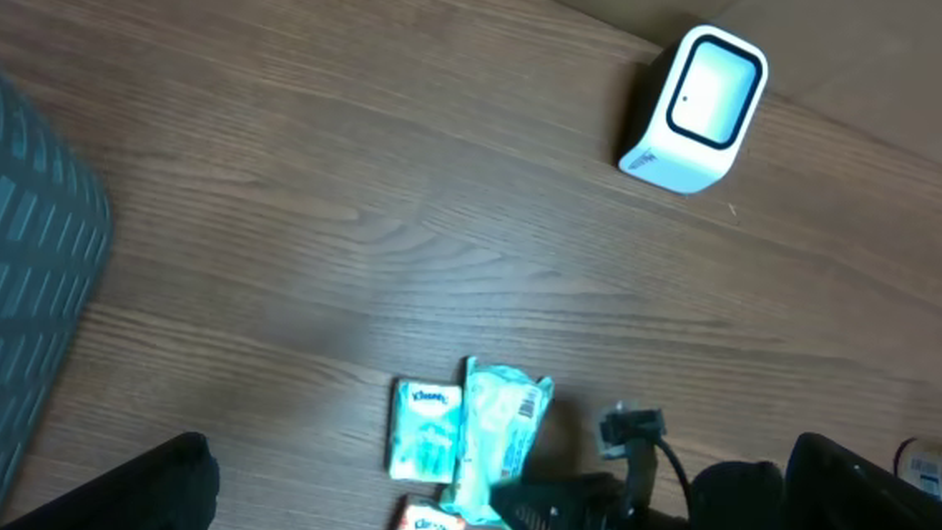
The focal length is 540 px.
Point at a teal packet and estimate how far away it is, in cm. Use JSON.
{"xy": [505, 399], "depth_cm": 44.3}
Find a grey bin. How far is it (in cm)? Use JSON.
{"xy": [27, 205], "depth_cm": 25.8}
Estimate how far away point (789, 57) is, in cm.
51.6
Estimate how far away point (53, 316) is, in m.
0.33
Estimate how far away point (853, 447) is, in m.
0.56
